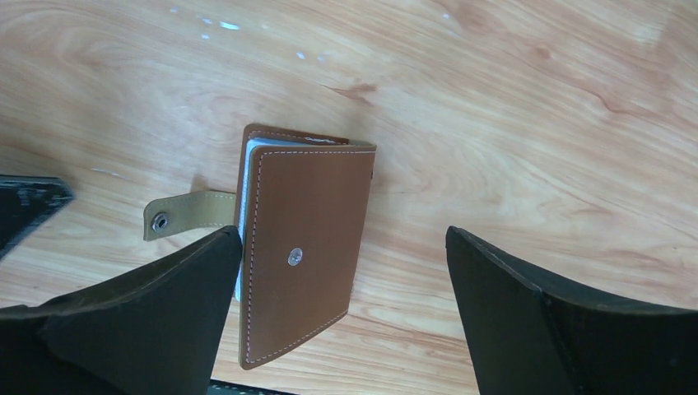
In the gripper's forward direction, the gap from the tips to the card holder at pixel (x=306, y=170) measures 2.1 cm.
Taken left-right from the claw, the card holder is located 1.0 cm left.
